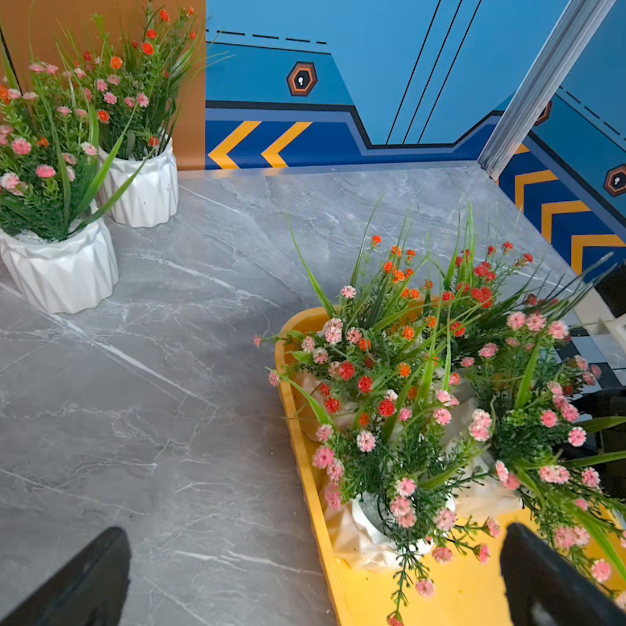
Question: do i go right to grab the potted gypsophila at pixel x=28, y=165?
[1] No
[2] Yes
Answer: [1]

Question: Is the separation between the white faceted pot at pixel x=65, y=274 and the tool tip below 0.6 m?
[1] No
[2] Yes
Answer: [2]

Question: Project the fingertip-to-potted gypsophila at pixel x=28, y=165 vector onto the approach axis: how long is it?
[1] 0.224 m
[2] 0.120 m
Answer: [1]

